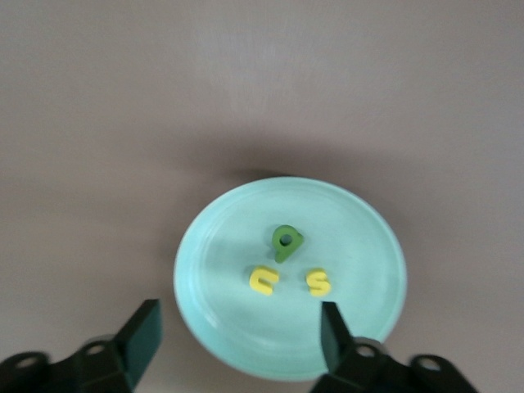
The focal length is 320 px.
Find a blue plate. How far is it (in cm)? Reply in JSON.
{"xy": [266, 336], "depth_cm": 31.1}
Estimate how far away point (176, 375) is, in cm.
33.5
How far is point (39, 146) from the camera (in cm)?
27.5
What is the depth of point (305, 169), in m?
0.268
